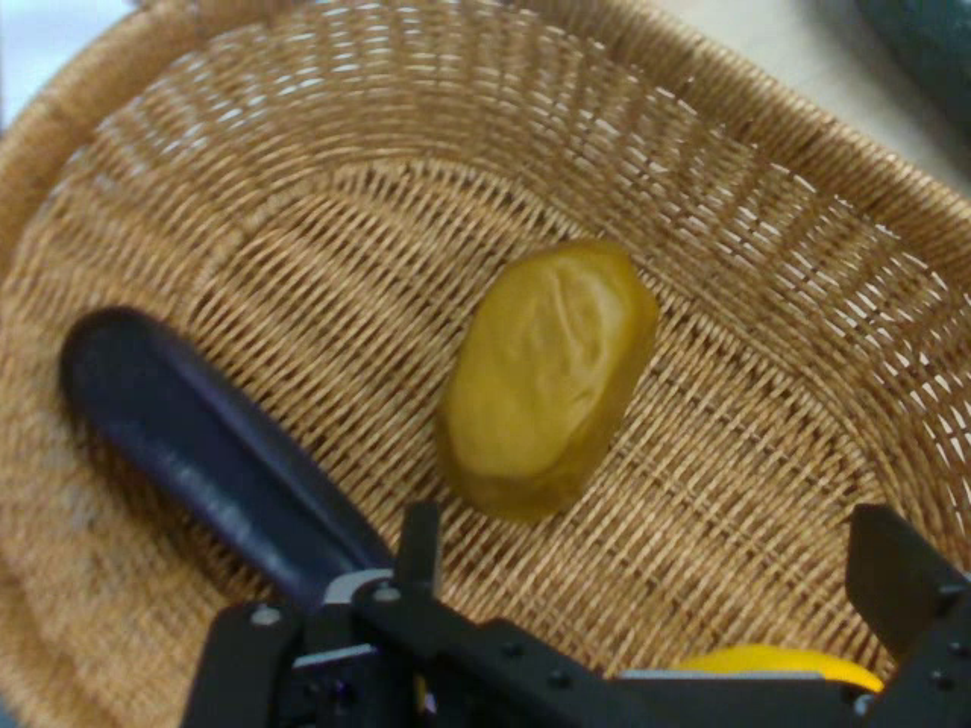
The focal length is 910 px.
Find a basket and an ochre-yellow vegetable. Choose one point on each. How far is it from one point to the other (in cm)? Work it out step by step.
Basket: pixel (378, 120), depth ≈ 34.3 cm
Ochre-yellow vegetable: pixel (551, 381), depth ≈ 26.4 cm
Offset in the image plane ≈ 11.3 cm
Depth offset = 34.3 - 26.4 = 7.9 cm
Distance = √(offset in the image plane² + depth offset²) = √(11.3² + 7.9²) = 13.8 cm
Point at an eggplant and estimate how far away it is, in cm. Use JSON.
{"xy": [199, 440], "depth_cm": 28.8}
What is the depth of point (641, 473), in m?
0.312
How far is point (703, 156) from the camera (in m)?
0.296
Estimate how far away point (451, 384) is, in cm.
27.8
